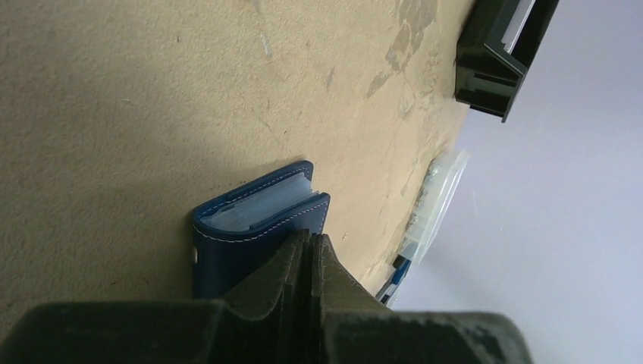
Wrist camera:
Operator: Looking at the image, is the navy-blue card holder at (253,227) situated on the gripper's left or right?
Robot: Left.
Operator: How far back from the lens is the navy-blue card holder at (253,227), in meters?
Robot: 0.122 m.
